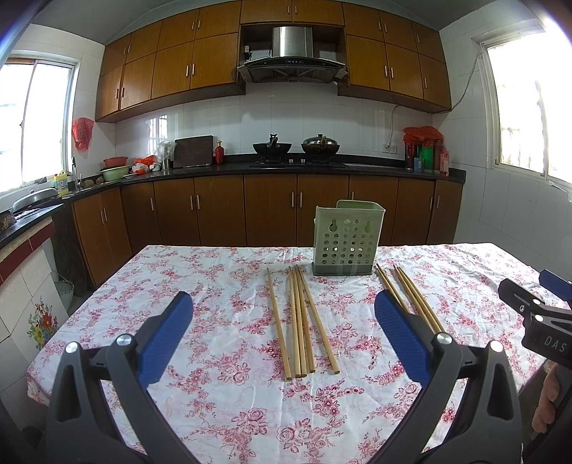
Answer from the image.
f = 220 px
Of the two, the pale green perforated utensil holder at column 346, row 238 and the point at column 247, row 208, which is closest to the camera? Use a full sentence.
Answer: Of the point at column 247, row 208 and the pale green perforated utensil holder at column 346, row 238, the one nearer the lens is the pale green perforated utensil holder at column 346, row 238.
Kindly provide the distance between the stove at column 296, row 164 and the floral-clothed table at column 214, row 410. [feet] No need to be exact. Use a full sentence.
Answer: The estimated distance from the floral-clothed table at column 214, row 410 to the stove at column 296, row 164 is 5 ft.
From where the camera stands, is the floral-clothed table at column 214, row 410 or the stove at column 296, row 164 closer? Use a full sentence.
Answer: From the camera's viewpoint, the closer of the floral-clothed table at column 214, row 410 and the stove at column 296, row 164 is the floral-clothed table.
Guess how far the point at column 178, row 127 is from the lens. [feet] No need to be exact. Use a full sentence.
Answer: The depth of the point at column 178, row 127 is 6 ft.
Find the distance between the pale green perforated utensil holder at column 346, row 238 and the point at column 314, row 68. [feet] No need to be exact. Use a full sentence.
Answer: The straight-line distance between the pale green perforated utensil holder at column 346, row 238 and the point at column 314, row 68 is 5 ft.
How far from the camera would you say the point at column 135, row 208 is, in feet? No need to be exact. Use a full sentence.
Answer: The estimated depth of the point at column 135, row 208 from the camera is 5 ft.
So how far is the point at column 135, row 208 from the point at column 422, row 237, in feet? No need to be exact. Use a full sentence.
Answer: A straight line from the point at column 135, row 208 to the point at column 422, row 237 would be 8 ft long.
How far away from the viewer does the point at column 422, row 237 sit, in feet? No need to be exact. Use a full sentence.
Answer: In camera coordinates, the point at column 422, row 237 has a depth of 5 ft.
